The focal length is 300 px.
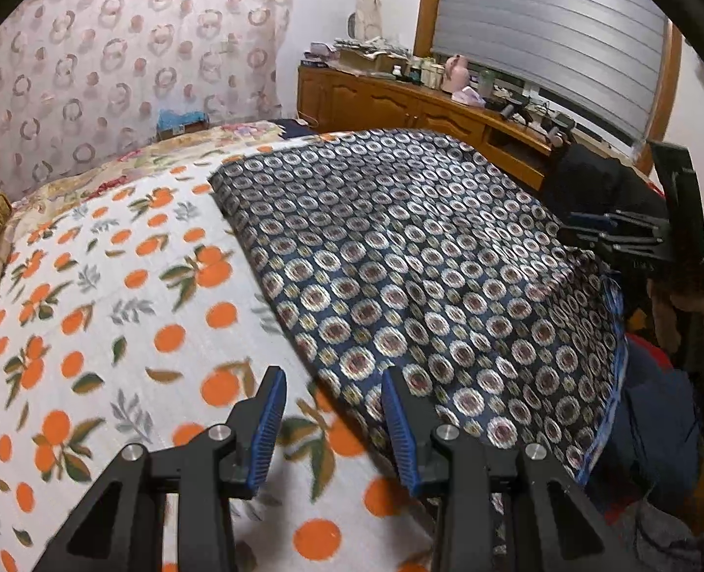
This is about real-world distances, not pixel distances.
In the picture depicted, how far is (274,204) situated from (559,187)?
0.70 m

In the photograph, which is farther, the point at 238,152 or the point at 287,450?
the point at 238,152

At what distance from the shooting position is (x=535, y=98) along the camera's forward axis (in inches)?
44.75

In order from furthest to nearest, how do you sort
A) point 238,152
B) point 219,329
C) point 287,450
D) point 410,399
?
point 238,152 → point 219,329 → point 287,450 → point 410,399

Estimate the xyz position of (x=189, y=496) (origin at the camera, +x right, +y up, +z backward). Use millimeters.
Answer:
(-36, -47, -48)

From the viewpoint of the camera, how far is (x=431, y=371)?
154mm

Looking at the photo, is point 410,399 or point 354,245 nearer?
point 410,399

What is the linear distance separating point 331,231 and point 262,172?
0.335ft

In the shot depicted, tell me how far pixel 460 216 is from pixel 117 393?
11.64 inches

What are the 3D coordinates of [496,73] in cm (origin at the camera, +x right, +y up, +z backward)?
(82.9, 119.7, -123.5)

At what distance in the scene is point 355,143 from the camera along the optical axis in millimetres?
314

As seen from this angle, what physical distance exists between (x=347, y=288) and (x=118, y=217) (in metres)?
0.25

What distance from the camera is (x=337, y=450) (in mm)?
130

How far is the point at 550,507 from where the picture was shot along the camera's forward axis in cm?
4.4

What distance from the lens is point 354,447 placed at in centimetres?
13.2

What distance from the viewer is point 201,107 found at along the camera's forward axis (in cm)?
153.9

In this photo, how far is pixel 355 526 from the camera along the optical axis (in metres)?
0.10
